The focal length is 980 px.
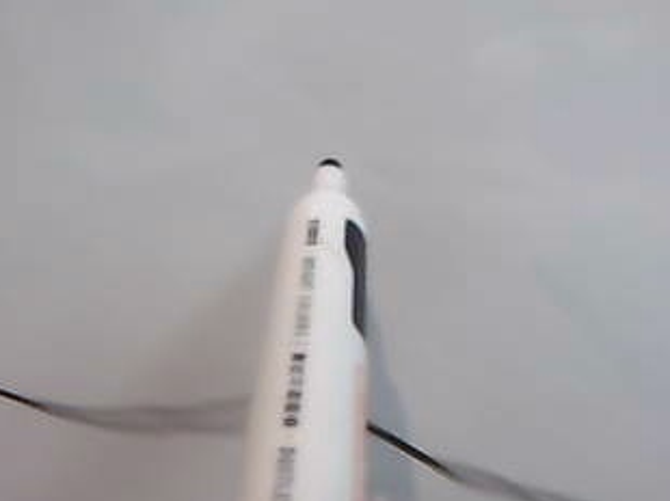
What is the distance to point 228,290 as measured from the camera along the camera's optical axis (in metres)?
0.259

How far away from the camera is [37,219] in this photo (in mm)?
280

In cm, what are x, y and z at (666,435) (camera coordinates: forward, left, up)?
(22.5, -7.5, -4.2)

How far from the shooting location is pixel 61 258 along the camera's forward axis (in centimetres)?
28.2

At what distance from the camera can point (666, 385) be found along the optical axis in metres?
0.220

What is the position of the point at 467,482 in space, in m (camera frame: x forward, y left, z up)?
(0.253, -0.034, -0.058)

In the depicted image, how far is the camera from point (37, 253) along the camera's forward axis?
286mm

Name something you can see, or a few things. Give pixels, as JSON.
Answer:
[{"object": "pen", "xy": [310, 407]}]

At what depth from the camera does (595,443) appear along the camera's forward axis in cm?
23.3

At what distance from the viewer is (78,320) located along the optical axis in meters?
0.289

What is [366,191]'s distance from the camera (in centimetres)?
23.1
